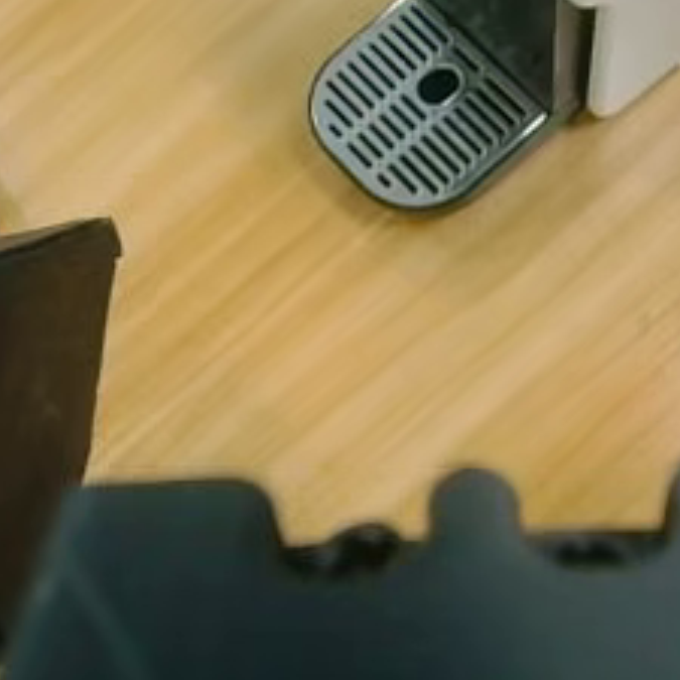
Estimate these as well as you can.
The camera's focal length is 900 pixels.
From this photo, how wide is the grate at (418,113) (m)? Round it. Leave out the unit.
0.08
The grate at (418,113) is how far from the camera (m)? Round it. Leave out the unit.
0.37
